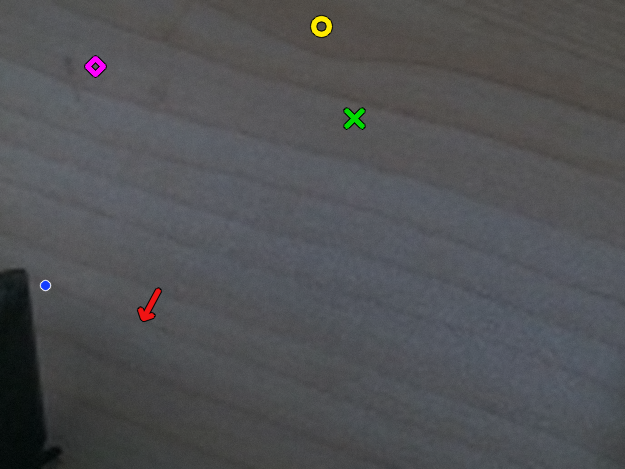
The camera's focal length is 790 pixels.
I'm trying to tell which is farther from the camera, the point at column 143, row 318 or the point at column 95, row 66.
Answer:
My answer is the point at column 95, row 66.
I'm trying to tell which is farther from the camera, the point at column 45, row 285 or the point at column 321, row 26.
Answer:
It's the point at column 321, row 26.
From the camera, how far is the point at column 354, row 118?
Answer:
It's roughly 0.124 meters from the lens.
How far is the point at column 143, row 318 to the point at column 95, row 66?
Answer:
It's about 0.046 meters.
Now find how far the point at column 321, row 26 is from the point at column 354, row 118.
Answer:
Around 0.020 meters.
